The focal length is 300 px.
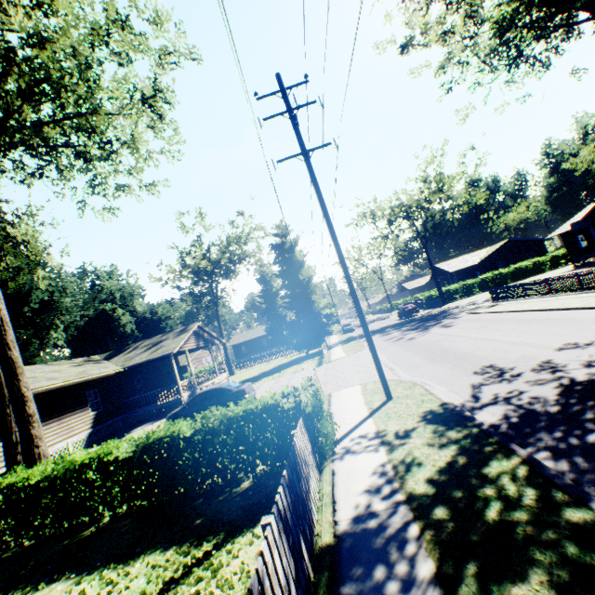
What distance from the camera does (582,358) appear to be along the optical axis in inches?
316

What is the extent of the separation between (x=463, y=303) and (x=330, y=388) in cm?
2882

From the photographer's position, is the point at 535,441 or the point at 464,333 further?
the point at 464,333

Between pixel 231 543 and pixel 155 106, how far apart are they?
1634 cm

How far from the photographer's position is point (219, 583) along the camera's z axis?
13.7 feet

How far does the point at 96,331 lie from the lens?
50.9 m

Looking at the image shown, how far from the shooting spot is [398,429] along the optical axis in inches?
281

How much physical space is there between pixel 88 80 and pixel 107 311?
160ft

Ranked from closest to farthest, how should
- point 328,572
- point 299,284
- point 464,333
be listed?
point 328,572 → point 464,333 → point 299,284

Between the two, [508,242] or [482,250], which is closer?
[508,242]

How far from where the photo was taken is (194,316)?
254ft

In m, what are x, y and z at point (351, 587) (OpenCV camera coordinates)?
(0.63, 3.33, 3.43)

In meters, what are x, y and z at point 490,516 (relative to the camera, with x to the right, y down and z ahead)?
(2.45, 2.78, 3.77)

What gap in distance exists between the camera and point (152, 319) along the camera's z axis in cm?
5662

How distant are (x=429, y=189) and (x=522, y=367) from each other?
129 ft

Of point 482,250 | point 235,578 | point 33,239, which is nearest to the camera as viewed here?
point 235,578

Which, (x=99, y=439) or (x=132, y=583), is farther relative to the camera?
(x=99, y=439)

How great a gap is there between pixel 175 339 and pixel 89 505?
19.0 metres

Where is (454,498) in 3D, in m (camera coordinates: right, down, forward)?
(2.25, 2.89, 4.28)

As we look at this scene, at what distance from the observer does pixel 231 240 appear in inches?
1484

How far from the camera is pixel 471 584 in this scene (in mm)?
3020

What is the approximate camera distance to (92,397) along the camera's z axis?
23.5 meters

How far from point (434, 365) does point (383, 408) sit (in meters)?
4.43
